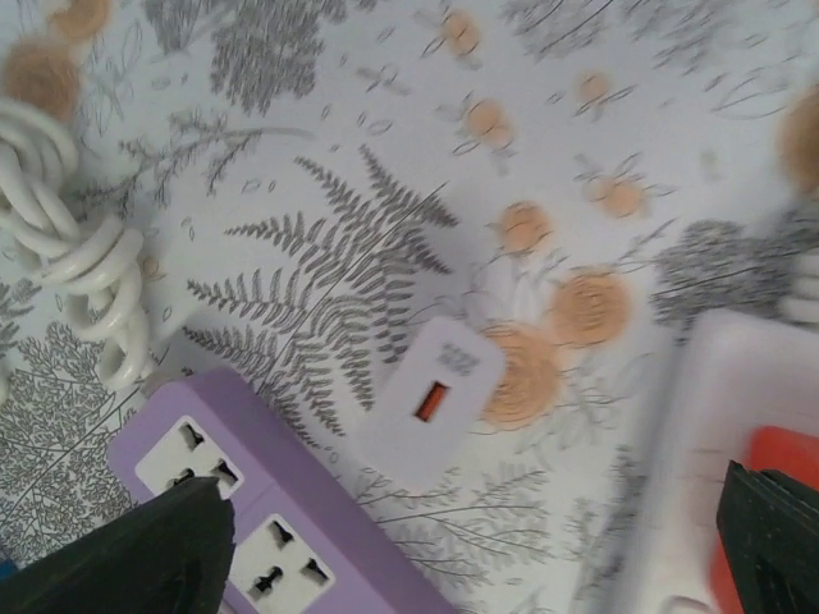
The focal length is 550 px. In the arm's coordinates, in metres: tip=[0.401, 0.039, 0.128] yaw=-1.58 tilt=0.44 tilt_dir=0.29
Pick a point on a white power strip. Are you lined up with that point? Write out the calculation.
White power strip: pixel (808, 383)
Going straight down, the gripper lands at: (534, 390)
Gap right in the picture ≈ 0.088 m
Gap up in the picture ≈ 0.008 m
Picture right, in the arm's axes = (cos(yaw), sin(yaw)) = (cos(-1.58), sin(-1.58)) = (-0.009, -1.000)
Picture up, in the arm's axes = (-sin(yaw), cos(yaw)) = (1.000, -0.009)
Move = gap right × picture right + gap up × picture up = 0.088 × (-0.009, -1.000) + 0.008 × (1.000, -0.009) = (0.007, -0.088) m
Target = tip + move = (0.401, 0.039) + (0.007, -0.088) = (0.408, -0.049) m
Length of the move = √(0.007² + (-0.088)²) = 0.088 m
Lined up (within 0.02 m)? 0.088 ≥ 0.02, so no
